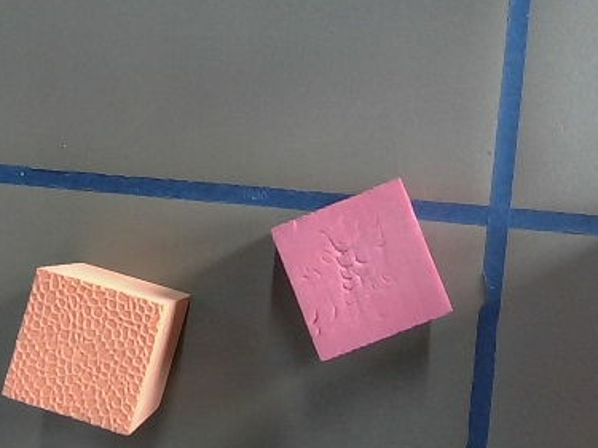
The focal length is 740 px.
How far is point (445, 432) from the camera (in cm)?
36.6
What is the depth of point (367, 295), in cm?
31.3
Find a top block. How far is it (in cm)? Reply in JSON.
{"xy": [361, 268], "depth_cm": 31.3}
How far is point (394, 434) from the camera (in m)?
0.368
